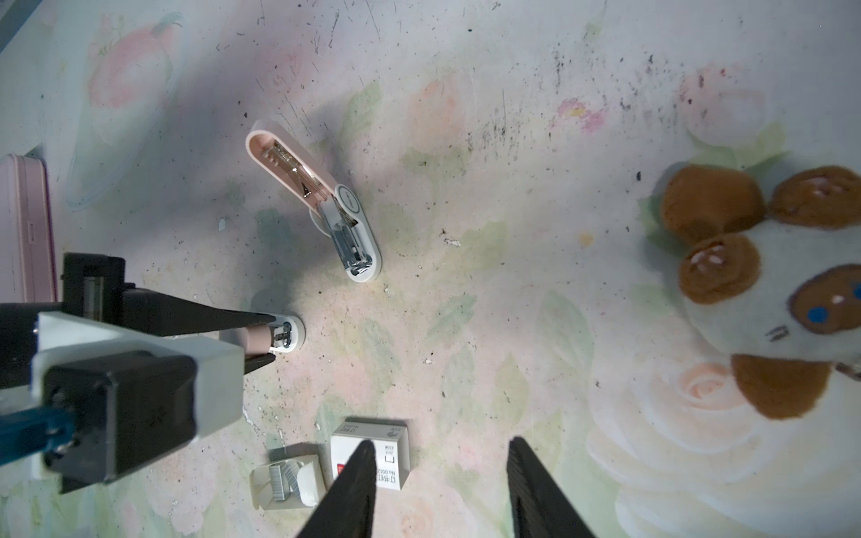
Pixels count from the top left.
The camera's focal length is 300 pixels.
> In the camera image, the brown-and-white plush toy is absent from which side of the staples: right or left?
left
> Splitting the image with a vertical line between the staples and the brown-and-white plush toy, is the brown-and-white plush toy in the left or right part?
right
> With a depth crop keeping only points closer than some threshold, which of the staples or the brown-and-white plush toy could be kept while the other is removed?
the brown-and-white plush toy
